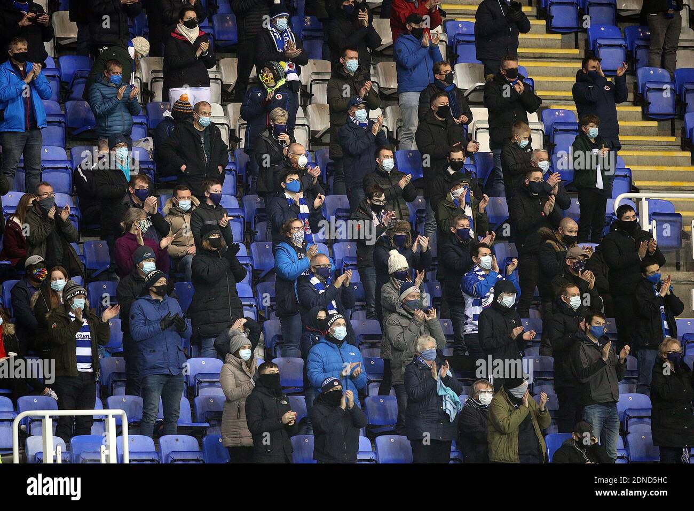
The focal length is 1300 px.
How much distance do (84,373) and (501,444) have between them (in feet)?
11.6

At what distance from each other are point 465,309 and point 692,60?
17.7ft

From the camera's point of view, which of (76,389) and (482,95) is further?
(482,95)

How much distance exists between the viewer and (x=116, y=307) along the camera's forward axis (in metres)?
11.2

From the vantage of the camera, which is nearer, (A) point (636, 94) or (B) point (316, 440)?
(B) point (316, 440)

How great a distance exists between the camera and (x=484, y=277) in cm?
1179

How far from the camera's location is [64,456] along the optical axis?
10.3 m

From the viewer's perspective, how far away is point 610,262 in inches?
479

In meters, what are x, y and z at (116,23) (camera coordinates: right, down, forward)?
(-2.34, -2.35, 13.19)

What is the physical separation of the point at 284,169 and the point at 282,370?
6.62ft

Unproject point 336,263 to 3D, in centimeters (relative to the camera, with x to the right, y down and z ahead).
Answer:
(-10, 8, 1240)

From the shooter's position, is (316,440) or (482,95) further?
(482,95)

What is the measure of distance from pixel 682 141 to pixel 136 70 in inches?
239

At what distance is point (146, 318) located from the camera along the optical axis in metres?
11.0

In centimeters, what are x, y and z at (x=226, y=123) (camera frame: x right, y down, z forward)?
(-122, -134, 1315)

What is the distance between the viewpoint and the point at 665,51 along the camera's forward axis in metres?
15.0

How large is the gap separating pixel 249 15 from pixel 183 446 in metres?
5.06

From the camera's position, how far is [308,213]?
12242 millimetres

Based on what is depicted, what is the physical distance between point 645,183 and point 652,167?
10.2 inches

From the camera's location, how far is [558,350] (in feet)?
37.7

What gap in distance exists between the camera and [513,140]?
508 inches
